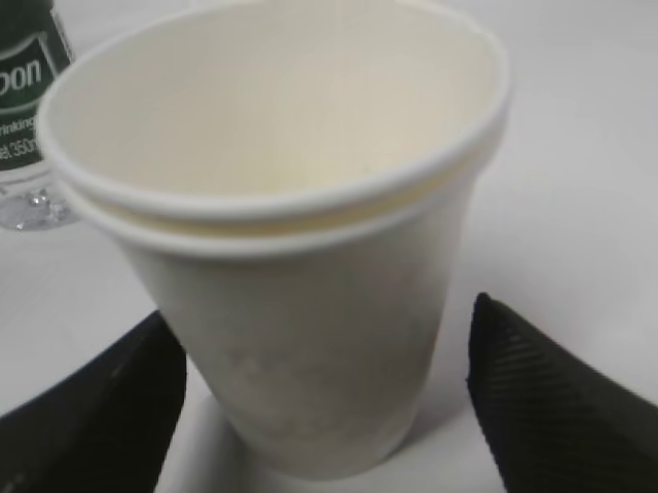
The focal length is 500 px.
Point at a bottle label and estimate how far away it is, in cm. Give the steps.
Location: (28, 69)
Edges: (34, 33), (34, 162)
Size in the image = 162 − 33 = 129 px
True size ≈ 3.8 cm
Distance = focal length × true size ÷ size in the image = 500 × 3.8 ÷ 129 = 14.7 cm
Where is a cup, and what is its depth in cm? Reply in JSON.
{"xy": [280, 156], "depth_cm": 12.8}
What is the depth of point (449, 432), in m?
0.130
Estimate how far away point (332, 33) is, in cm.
11.5
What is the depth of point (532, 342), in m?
0.096
